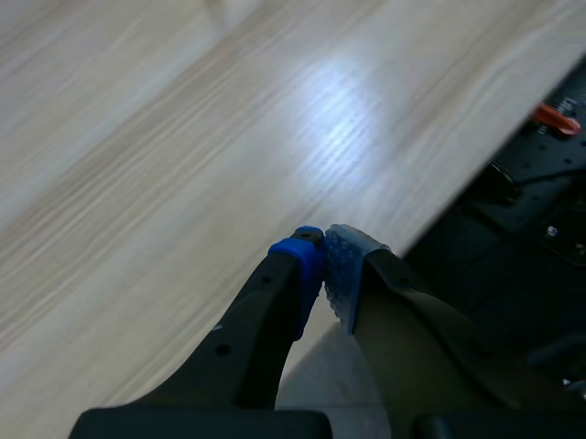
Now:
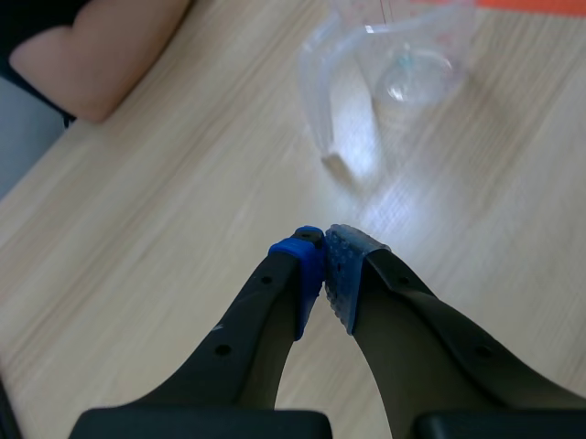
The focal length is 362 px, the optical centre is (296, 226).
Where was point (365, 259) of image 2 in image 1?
on the gripper
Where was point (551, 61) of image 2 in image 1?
out of view
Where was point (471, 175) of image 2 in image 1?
[329, 20]
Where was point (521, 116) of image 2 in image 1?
out of view
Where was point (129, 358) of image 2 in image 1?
out of view
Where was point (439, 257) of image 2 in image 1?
[278, 83]
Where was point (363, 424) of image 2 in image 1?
[168, 207]
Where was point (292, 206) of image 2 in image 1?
[168, 34]
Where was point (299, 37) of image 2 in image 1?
out of view
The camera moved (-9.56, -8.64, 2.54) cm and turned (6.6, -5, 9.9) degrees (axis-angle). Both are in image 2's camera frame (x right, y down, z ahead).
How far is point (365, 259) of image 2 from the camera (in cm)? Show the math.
Same point in image 1: it moves with the camera, so can't triangulate
Depth: about 9.6 cm
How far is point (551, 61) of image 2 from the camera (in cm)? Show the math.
Same point in image 1: out of view, so can't triangulate
Depth: about 25.9 cm
